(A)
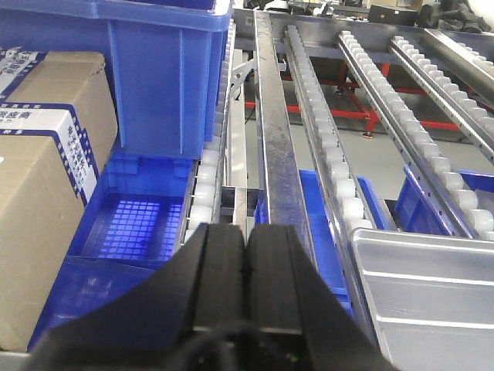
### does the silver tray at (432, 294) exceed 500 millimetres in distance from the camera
No.

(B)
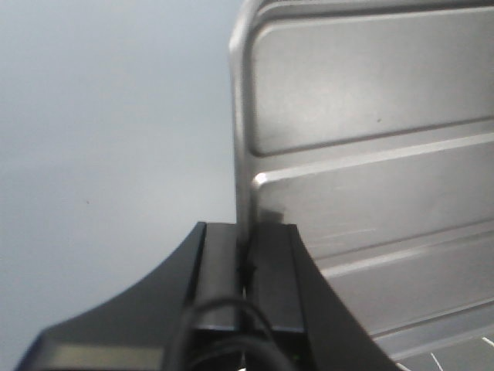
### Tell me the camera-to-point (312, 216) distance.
146 millimetres.

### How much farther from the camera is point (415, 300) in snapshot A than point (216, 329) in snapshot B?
239 millimetres.

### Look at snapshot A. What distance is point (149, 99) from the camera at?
399 millimetres.

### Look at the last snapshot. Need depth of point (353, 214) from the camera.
151 millimetres.

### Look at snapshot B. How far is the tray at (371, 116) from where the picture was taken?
136 millimetres.

